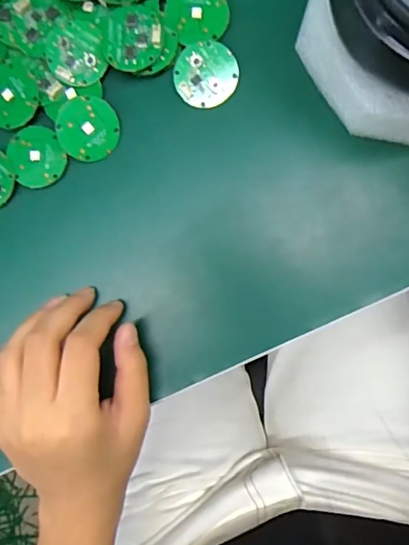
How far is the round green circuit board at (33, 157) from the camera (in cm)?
27.7
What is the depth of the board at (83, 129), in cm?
27.2
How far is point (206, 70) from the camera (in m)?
0.263
